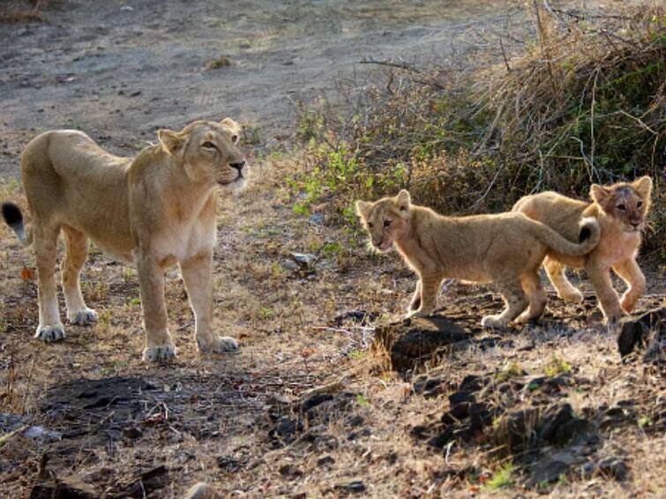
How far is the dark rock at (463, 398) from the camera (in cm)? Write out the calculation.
Opposite edges: (448, 400), (474, 395)
Actual size ≈ 14.4 cm
Apparent size = √((474 - 448)² + (400 - 395)²) = 26 px
Focal length ≈ 2280 px
Depth = focal length · actual size / apparent size = 2280 · 14.4 / 26 = 1262.8 cm
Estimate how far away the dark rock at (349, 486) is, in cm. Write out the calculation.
Opposite edges: (334, 490), (365, 484)
Actual size ≈ 16.0 cm
Apparent size = √((365 - 334)² + (490 - 484)²) = 32 px
Depth = focal length · actual size / apparent size = 2280 · 16.0 / 32 = 1140.0 cm
